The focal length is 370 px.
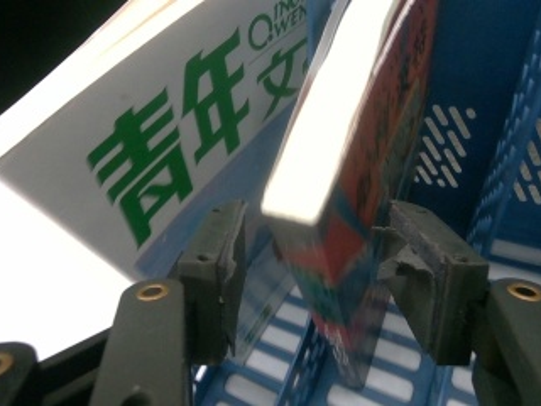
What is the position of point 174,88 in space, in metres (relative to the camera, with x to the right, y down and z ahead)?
(-0.040, -0.048, 0.154)

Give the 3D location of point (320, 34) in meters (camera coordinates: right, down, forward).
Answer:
(0.020, -0.068, 0.147)

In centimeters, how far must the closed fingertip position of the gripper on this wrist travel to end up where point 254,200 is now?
12.4

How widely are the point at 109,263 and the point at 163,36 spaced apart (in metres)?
0.095

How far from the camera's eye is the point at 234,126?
7.50 inches

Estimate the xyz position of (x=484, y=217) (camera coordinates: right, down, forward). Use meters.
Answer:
(0.121, 0.008, 0.204)

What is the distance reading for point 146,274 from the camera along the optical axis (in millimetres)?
179

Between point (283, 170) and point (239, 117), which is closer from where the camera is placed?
point (283, 170)

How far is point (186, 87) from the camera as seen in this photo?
159 millimetres

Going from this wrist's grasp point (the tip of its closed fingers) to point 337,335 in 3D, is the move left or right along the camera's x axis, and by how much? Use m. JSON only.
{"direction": "right", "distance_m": 0.019}

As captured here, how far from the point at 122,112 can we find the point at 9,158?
0.041 m

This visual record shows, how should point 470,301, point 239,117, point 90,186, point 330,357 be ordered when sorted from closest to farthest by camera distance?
point 470,301 < point 90,186 < point 239,117 < point 330,357

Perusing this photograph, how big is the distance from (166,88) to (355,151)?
0.280 ft

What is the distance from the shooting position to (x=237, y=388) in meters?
0.304

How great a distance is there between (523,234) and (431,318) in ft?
0.981

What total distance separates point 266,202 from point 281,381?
24.9 centimetres

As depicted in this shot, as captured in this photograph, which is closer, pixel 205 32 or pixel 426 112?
pixel 205 32

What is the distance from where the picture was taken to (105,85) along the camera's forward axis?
0.433 ft

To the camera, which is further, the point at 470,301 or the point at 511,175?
the point at 511,175

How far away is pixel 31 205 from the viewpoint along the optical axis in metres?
0.124

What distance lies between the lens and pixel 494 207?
171 millimetres

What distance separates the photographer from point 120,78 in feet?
0.445

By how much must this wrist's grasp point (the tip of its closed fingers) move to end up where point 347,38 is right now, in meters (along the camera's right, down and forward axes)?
(0.014, -0.064, 0.015)

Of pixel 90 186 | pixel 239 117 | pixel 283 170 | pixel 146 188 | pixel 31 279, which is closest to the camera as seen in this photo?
pixel 283 170

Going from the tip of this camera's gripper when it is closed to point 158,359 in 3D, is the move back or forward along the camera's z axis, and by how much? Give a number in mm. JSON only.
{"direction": "back", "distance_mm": 59}

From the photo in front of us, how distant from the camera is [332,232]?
0.108 m

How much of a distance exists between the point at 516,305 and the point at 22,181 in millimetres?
136
